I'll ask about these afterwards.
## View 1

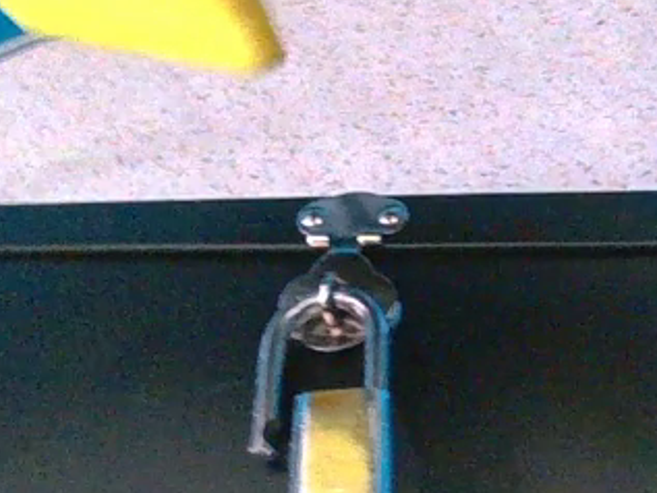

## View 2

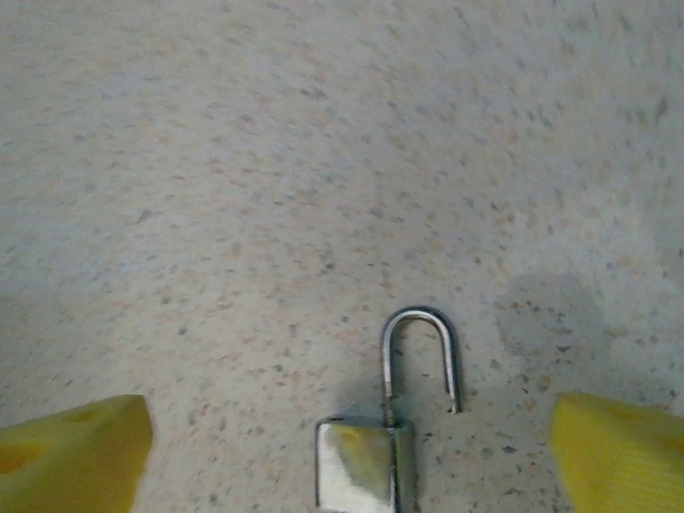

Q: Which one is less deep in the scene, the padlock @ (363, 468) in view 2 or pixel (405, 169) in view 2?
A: the padlock @ (363, 468) in view 2
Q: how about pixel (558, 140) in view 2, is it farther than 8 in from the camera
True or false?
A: false
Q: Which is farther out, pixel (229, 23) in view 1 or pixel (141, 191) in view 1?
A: pixel (141, 191) in view 1
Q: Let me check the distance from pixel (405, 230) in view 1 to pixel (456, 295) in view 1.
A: 0.8 in
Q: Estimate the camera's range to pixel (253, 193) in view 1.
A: 17.8 in
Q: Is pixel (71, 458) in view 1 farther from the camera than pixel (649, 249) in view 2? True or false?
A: true
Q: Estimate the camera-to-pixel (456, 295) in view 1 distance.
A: 5.9 in
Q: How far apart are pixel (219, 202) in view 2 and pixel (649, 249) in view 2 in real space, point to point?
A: 6.1 in
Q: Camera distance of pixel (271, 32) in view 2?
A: 7.2 in
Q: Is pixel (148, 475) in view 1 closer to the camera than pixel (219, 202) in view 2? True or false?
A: true
